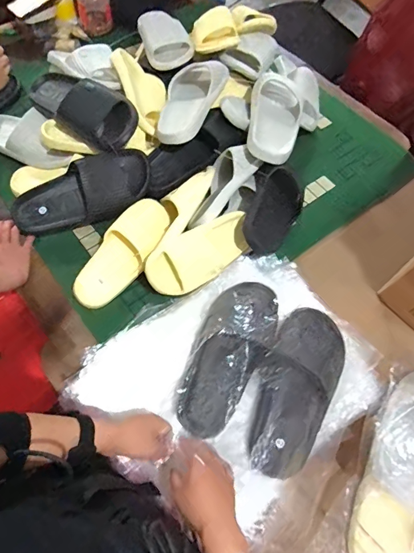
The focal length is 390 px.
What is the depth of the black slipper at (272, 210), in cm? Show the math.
Opposite edges: (286, 167), (257, 256)
True span across the view ~ 18.2 cm
Span in pixels = sqrt((286 - 257)**2 + (256 - 167)**2) = 94 px
Distance = focal length * true span / span in pixels = 390 * 18.2 / 94 = 75.5 cm
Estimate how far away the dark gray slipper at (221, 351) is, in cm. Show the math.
Opposite edges: (262, 283), (187, 431)
True span across the view ~ 27.1 cm
Span in pixels = sqrt((262 - 187)**2 + (431 - 283)**2) = 166 px
Distance = focal length * true span / span in pixels = 390 * 27.1 / 166 = 63.7 cm
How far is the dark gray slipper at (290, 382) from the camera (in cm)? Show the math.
Opposite edges: (323, 313), (260, 472)
True span across the view ~ 26.7 cm
Span in pixels = sqrt((323 - 260)**2 + (472 - 313)**2) = 171 px
Distance = focal length * true span / span in pixels = 390 * 26.7 / 171 = 60.9 cm
